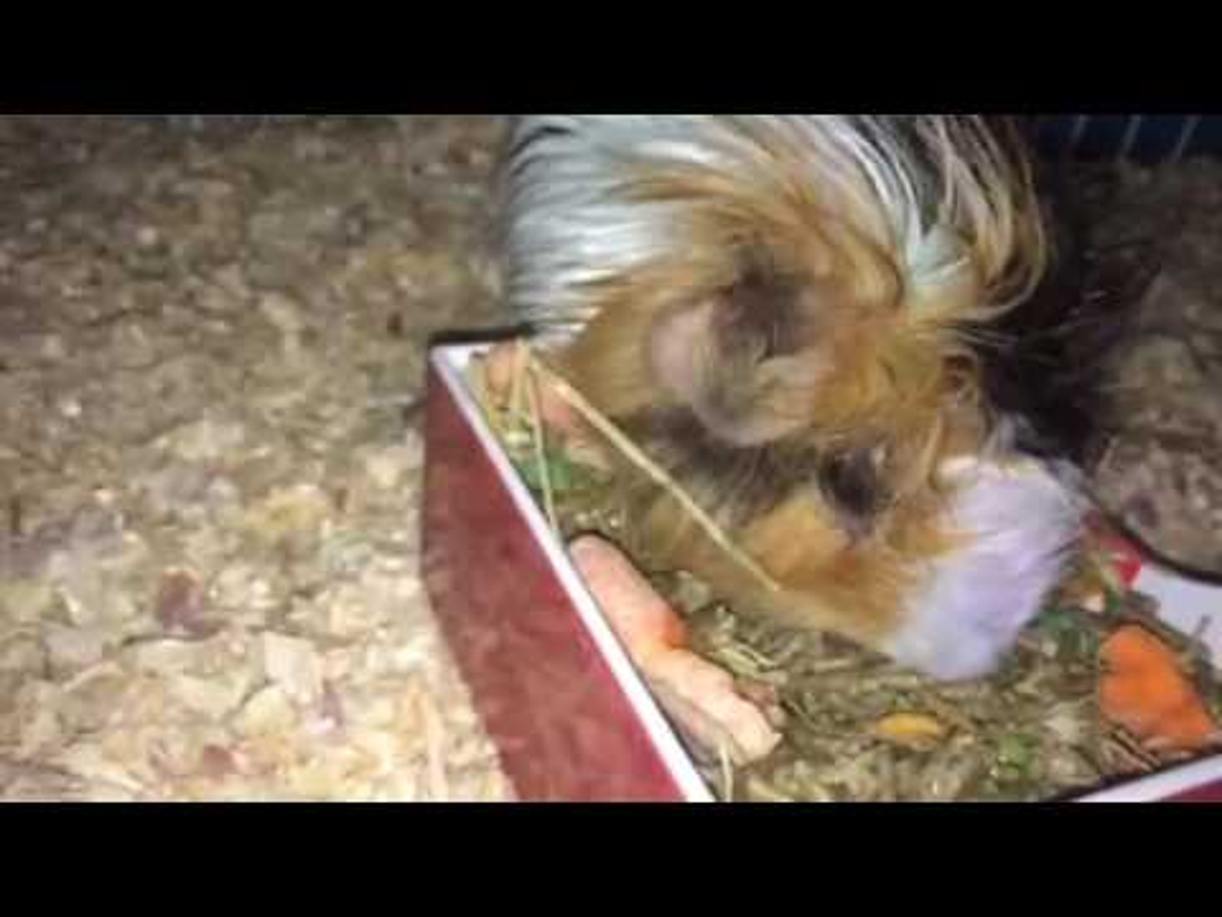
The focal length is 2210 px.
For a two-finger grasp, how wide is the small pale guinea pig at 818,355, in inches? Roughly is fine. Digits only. 4
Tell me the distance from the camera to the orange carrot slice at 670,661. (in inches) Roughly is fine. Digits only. 17
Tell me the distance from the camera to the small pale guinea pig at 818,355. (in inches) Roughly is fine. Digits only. 17
